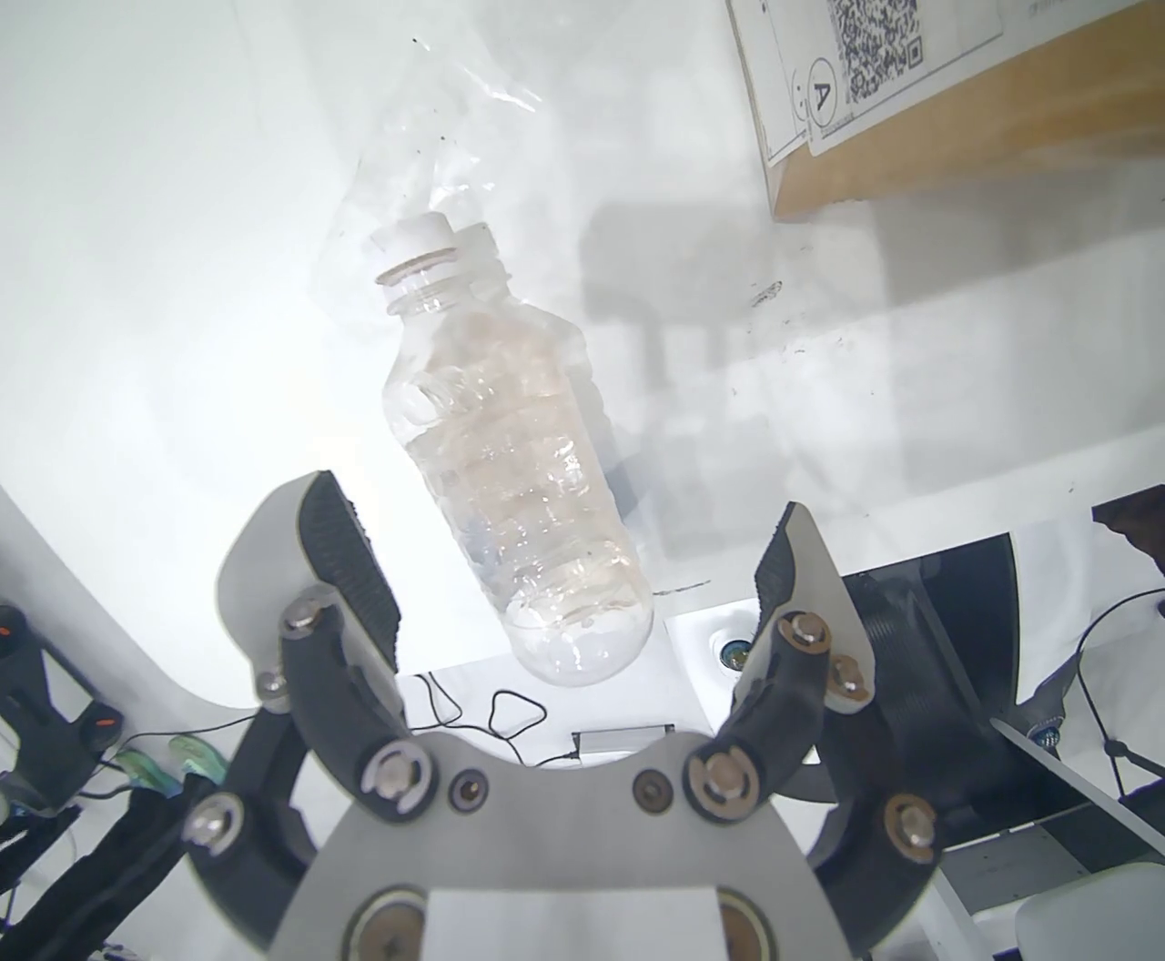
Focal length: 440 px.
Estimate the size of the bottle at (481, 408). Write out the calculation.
Actual size ≈ 17.9 cm
Endpoints: (408, 221), (588, 683)
Apparent size = √((588 − 408)² + (683 − 221)²) = 496 px
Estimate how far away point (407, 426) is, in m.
0.15
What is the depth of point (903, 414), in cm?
18.4
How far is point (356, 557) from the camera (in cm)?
10.9
